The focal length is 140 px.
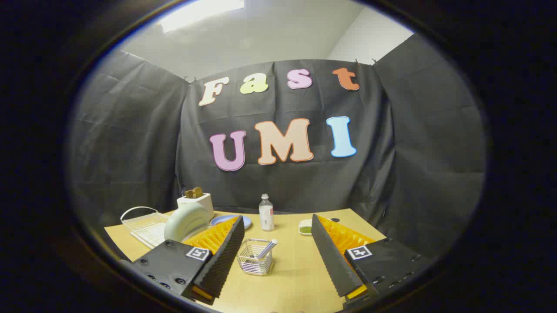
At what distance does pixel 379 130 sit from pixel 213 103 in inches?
50.11

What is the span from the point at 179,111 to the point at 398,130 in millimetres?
1756

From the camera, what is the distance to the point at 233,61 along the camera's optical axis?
99.0 centimetres

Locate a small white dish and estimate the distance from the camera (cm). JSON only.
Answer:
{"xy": [305, 227], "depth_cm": 53.6}

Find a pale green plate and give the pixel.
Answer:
(186,222)

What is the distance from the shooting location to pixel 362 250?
0.202 ft

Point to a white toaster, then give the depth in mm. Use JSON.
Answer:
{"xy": [202, 200], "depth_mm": 607}

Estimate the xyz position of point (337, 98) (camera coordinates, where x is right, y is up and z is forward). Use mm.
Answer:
(385, 515, 859)

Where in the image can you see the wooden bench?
(291, 269)

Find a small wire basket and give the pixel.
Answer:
[253,258]

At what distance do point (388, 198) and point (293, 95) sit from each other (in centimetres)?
104.4

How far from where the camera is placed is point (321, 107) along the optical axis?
873mm

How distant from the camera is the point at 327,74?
0.88 metres

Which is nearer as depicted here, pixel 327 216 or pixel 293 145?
pixel 327 216

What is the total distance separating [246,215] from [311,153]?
57.5 cm

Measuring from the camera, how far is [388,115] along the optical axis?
74.8cm

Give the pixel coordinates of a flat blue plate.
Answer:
(246, 222)

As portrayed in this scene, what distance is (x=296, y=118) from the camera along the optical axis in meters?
0.89

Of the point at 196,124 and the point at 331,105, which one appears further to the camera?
the point at 196,124

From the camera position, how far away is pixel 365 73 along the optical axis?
79.6 cm

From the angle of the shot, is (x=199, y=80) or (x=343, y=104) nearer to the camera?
(x=343, y=104)

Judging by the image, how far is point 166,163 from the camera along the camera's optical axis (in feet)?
2.77

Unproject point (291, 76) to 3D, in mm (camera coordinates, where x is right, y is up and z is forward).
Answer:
(70, 768, 919)
